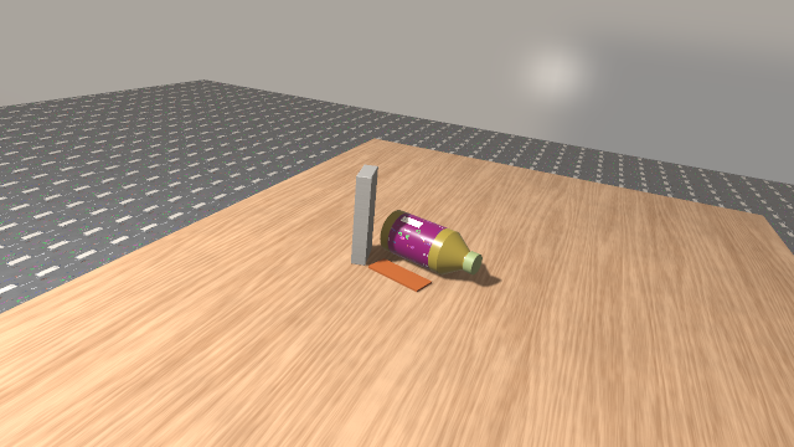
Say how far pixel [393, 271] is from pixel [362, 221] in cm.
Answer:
8.3 cm.
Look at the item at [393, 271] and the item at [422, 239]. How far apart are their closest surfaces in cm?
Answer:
1.5 cm.
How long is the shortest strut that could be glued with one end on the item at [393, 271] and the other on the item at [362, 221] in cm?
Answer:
0.7 cm.
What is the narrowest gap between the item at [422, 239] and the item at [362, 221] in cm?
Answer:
1.3 cm.
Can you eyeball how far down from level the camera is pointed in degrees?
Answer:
24 deg.
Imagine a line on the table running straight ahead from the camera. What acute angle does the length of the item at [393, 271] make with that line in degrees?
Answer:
53 deg.
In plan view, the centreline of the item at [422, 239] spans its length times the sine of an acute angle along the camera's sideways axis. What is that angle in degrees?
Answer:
54 deg.
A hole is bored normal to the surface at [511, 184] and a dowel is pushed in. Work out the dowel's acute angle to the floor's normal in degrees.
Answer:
0 deg.
